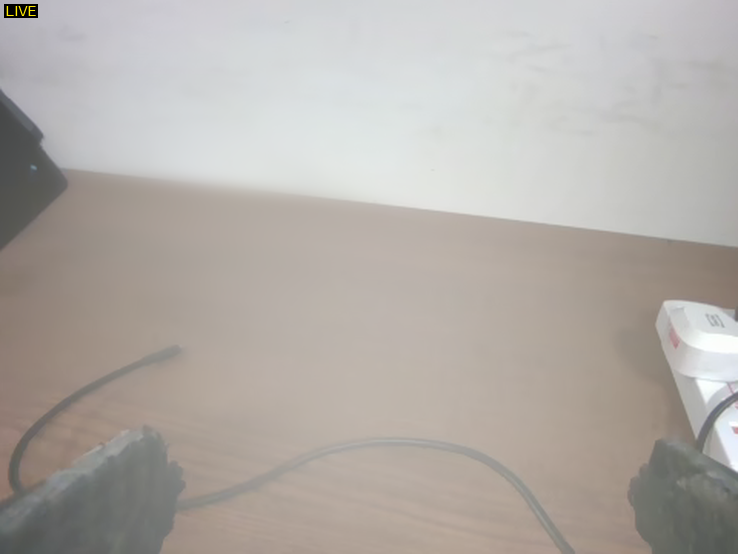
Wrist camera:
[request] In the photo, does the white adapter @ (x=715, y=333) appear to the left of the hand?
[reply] No.
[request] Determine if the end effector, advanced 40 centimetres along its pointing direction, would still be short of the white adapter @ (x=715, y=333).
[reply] No.
